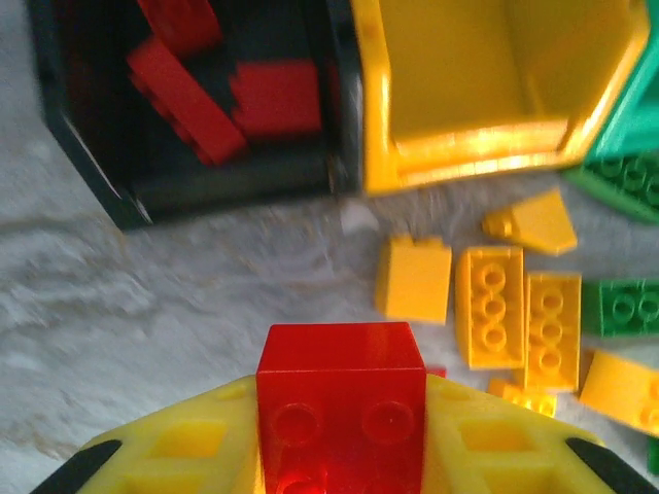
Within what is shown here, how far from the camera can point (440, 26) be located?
9.32 inches

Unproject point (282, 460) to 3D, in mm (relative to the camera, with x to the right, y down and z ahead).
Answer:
(-10, 42, 79)

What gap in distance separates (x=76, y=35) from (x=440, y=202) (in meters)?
0.194

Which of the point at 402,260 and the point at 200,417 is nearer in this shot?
the point at 200,417

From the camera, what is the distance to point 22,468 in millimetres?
218

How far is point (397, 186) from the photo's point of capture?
203mm

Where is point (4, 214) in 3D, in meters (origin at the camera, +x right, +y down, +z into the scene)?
(-0.180, -0.018, 0.218)

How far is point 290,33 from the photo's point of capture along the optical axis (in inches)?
9.02

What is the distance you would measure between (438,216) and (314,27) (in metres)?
0.122

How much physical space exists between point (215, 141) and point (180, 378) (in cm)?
13.2

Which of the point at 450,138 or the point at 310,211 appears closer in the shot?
the point at 450,138

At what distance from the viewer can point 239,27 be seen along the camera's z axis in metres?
0.227

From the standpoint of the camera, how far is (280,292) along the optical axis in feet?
0.758

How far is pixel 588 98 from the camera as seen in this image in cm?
19.1

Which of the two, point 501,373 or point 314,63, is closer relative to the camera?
point 314,63

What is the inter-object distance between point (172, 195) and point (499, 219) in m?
0.169

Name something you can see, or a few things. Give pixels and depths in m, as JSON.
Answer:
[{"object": "black bin", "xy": [82, 154], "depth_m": 0.160}, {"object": "red brick", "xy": [341, 396], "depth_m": 0.078}]

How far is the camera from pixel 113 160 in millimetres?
179
